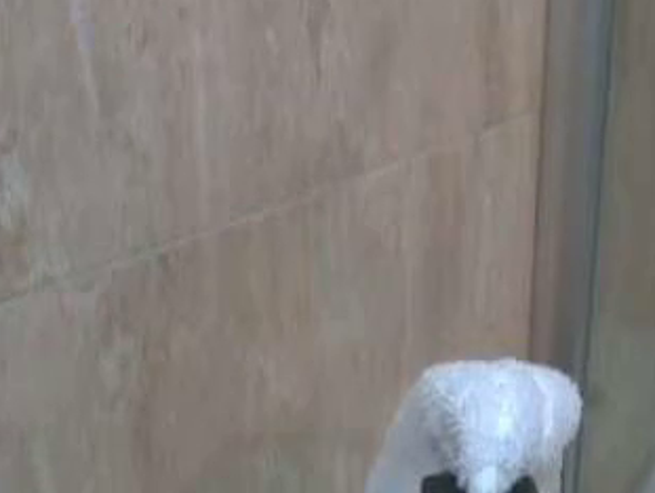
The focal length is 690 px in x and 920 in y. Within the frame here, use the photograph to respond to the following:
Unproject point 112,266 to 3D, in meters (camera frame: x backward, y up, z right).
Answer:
(-0.271, -0.006, -0.078)

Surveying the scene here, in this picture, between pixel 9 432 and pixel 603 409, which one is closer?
pixel 9 432

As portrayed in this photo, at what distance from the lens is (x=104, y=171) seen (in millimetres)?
263

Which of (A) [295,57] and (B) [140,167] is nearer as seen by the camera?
(B) [140,167]

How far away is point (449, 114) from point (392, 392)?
0.134 m

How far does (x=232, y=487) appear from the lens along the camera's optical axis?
33.4cm

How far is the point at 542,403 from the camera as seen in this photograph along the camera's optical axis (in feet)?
0.657

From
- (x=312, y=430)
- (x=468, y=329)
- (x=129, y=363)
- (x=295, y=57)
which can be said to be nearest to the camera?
(x=129, y=363)

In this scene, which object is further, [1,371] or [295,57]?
[295,57]

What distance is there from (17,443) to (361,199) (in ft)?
0.601

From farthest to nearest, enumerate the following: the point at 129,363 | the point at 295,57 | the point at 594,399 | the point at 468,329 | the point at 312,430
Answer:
the point at 594,399
the point at 468,329
the point at 312,430
the point at 295,57
the point at 129,363

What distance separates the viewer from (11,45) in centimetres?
23.4

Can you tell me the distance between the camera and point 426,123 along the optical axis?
0.404m

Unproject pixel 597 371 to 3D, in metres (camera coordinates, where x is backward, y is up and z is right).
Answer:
(-0.541, -0.078, 0.225)

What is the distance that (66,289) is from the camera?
0.259 meters

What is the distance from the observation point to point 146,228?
27.9cm

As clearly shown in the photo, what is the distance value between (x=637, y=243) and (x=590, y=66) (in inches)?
4.31

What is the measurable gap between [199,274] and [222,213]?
0.022 metres

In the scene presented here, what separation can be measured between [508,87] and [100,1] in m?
0.301

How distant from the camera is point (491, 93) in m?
0.455

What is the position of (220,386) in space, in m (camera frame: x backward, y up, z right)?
(-0.318, -0.047, -0.046)

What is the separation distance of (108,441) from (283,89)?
0.133 m

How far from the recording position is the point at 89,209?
26.1 centimetres
